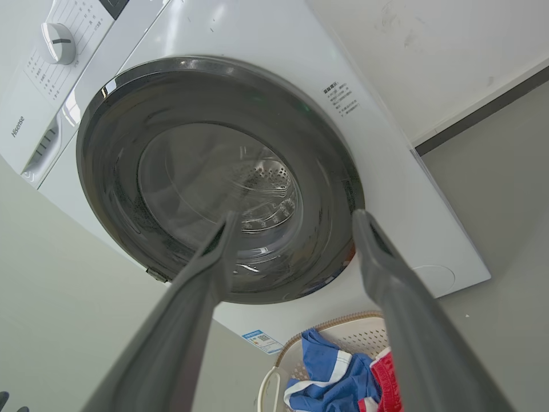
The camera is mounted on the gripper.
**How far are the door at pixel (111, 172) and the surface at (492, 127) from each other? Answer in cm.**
That's roughly 103.7 cm.

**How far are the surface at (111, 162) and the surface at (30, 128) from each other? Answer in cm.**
That's roughly 16.6 cm.

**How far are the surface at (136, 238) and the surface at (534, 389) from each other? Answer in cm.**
That's roughly 72.9 cm.

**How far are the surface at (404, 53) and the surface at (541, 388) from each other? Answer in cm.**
That's roughly 87.0 cm.

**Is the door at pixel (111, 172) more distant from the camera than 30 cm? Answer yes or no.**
yes

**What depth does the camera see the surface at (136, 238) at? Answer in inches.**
Somewhere near 22.6 in.

